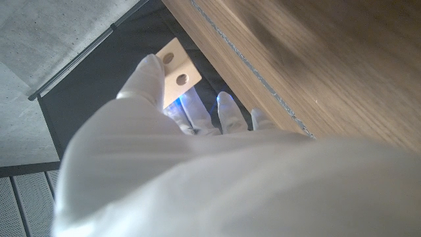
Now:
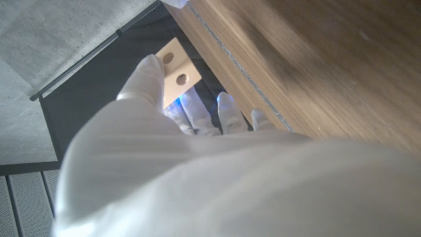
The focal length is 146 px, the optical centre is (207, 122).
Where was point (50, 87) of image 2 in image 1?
[48, 86]
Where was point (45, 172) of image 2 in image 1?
[48, 172]
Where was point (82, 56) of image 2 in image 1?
[78, 53]
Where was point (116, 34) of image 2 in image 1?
[111, 29]
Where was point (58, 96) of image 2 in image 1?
[56, 94]
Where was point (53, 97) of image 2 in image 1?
[51, 96]
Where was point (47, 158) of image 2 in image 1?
[50, 158]
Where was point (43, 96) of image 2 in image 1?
[41, 95]
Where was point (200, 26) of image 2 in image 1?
[194, 11]
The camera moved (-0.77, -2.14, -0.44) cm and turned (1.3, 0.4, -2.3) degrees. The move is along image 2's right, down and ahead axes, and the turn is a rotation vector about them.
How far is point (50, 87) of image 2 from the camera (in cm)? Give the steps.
Match in image 1: (48, 86)
Lens distortion: small
With the camera's turn undone = (48, 86) rotated by (-1.3, -0.4, 2.3) degrees = (48, 83)
Shift in y = 83 - 87 = -4 px, too small to triangulate
Estimated depth ≈ 77.9 cm
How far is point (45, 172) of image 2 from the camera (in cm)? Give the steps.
Match in image 1: (48, 172)
Lens distortion: small, but non-square pixels can throw off triangulation
Estimated depth ≈ 119.3 cm
